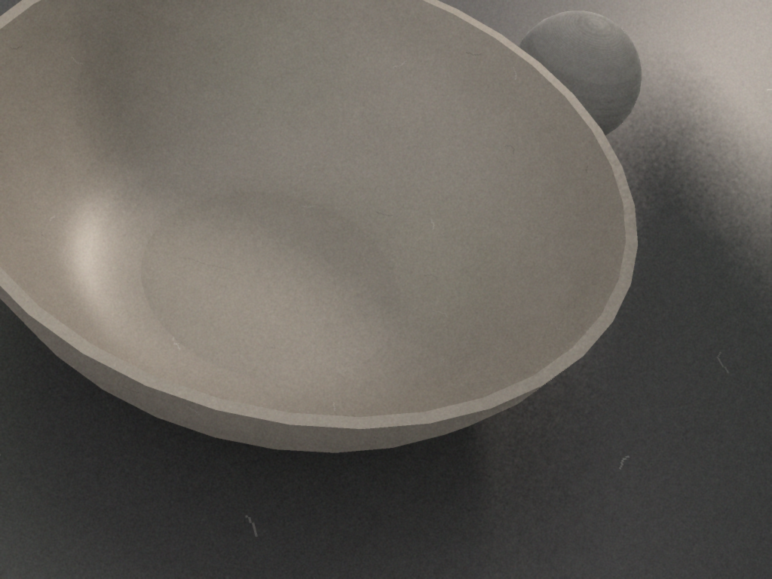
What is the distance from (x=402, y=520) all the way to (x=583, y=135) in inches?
4.42

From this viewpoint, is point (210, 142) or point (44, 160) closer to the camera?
point (44, 160)

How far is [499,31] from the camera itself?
46.8 cm

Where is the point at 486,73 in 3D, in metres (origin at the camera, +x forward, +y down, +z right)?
(0.381, -0.059, 0.028)

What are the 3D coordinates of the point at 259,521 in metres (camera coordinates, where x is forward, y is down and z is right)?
(0.310, 0.052, -0.028)

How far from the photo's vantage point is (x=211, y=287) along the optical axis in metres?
0.35

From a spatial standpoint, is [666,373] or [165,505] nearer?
[165,505]

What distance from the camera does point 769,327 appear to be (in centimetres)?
39.3

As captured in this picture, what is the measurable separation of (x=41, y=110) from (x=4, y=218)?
0.04 m

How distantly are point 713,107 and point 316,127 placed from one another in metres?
0.15

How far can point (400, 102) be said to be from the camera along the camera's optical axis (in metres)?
0.39

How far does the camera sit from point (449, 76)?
0.39m

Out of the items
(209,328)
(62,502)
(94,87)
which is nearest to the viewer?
(62,502)

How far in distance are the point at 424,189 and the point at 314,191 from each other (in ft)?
0.10

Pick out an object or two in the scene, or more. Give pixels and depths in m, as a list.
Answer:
- bowl (303, 213): 0.378 m

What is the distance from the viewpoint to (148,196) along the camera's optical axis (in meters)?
0.37

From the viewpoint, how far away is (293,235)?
0.37 meters

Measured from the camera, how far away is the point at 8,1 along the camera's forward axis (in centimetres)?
42.1
